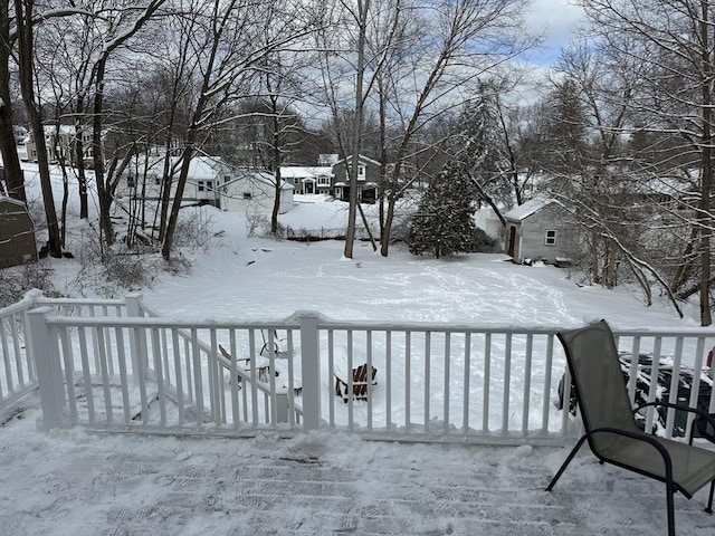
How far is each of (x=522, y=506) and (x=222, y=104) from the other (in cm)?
1398

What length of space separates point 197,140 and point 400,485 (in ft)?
47.2

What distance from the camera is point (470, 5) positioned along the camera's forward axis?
1792cm

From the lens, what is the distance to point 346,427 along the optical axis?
10.00 ft

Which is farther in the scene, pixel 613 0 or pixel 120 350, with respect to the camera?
pixel 613 0

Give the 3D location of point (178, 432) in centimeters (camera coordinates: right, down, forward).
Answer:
(-111, 102, 304)

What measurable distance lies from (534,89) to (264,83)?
9397mm

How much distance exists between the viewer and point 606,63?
9.40m

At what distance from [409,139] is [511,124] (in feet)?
26.4

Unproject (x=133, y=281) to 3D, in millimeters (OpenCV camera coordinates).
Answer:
(-5455, 340, 11938)

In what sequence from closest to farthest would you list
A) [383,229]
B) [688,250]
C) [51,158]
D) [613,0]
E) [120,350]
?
[120,350] → [613,0] → [688,250] → [51,158] → [383,229]

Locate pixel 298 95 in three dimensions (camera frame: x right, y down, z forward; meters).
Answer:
(-1.63, -4.79, 13.62)

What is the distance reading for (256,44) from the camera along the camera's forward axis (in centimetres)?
1334

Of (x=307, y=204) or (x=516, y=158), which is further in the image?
(x=307, y=204)

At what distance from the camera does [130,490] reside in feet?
8.32

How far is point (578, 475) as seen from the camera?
2.62 meters

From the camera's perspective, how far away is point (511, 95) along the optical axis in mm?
19406

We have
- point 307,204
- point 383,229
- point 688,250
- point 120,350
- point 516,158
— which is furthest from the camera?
point 307,204

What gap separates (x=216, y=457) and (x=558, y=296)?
41.7 feet

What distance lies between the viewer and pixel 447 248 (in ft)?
67.3

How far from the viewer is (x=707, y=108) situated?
8.51m

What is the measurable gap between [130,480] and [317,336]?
49.3 inches

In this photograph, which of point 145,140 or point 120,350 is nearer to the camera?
point 120,350
